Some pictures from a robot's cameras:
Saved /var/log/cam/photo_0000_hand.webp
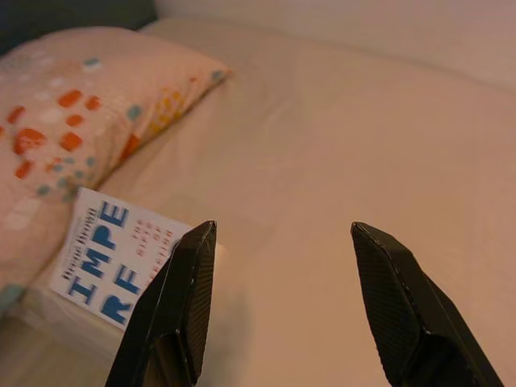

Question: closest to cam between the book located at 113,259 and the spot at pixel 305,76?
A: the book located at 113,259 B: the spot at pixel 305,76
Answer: A

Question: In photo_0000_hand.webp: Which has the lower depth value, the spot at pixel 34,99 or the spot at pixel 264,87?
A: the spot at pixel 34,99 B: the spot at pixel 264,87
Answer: A

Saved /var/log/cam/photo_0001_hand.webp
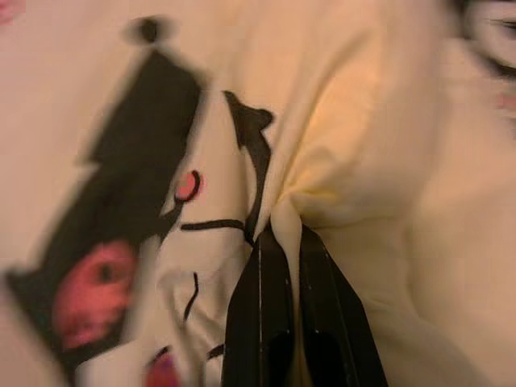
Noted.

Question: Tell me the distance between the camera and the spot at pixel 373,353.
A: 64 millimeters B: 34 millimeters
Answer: A

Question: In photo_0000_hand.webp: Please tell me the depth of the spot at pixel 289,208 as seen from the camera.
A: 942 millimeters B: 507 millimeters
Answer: B

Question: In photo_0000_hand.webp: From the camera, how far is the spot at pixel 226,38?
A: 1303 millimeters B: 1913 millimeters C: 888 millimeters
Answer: C

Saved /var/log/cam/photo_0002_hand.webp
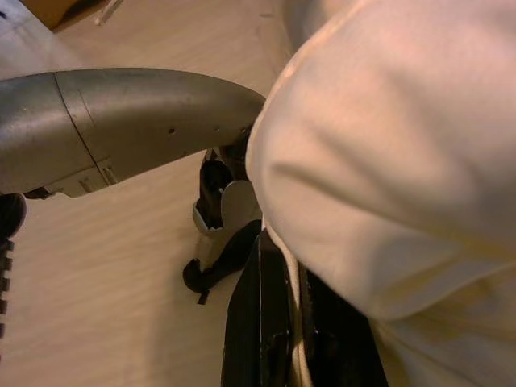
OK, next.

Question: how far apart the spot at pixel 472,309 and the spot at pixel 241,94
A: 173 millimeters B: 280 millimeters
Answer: B

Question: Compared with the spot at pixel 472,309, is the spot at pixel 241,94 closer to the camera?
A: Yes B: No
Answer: B

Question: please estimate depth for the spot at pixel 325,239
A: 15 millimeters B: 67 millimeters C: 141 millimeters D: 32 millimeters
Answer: B

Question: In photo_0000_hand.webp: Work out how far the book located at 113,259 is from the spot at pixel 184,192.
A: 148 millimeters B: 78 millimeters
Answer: A

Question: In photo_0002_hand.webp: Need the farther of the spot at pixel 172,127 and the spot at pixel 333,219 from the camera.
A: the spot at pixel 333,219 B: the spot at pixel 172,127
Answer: B

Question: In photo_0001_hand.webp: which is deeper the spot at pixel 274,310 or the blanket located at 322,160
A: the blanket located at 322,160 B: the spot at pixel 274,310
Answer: A

